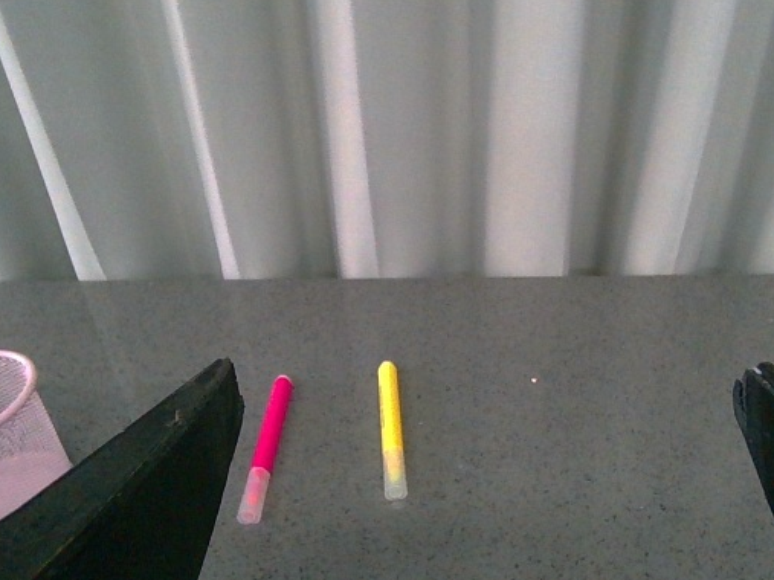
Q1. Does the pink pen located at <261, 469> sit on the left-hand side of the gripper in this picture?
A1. Yes.

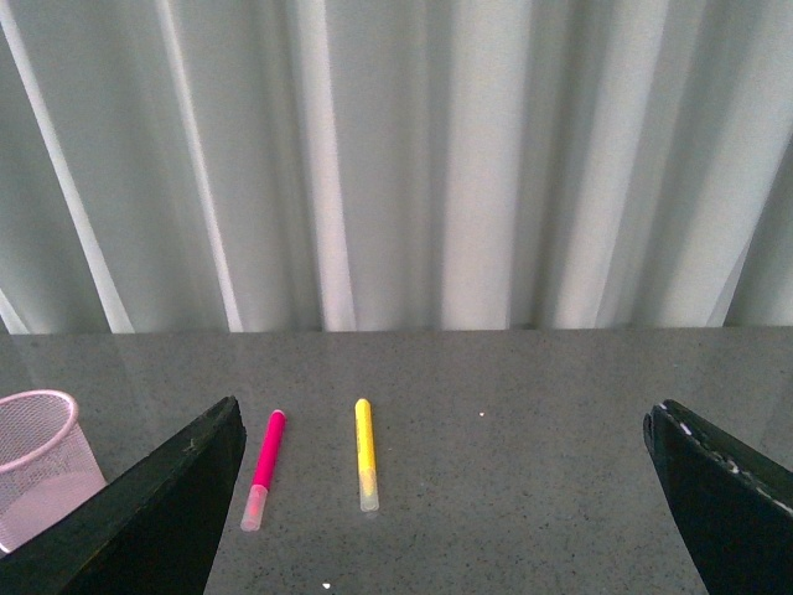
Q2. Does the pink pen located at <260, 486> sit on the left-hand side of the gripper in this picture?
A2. Yes.

